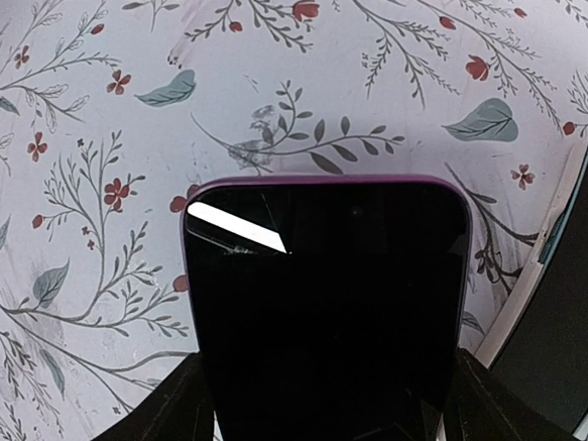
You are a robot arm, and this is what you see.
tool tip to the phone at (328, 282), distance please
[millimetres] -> Right now, the phone at (328, 282) is 28 millimeters from the gripper tips.
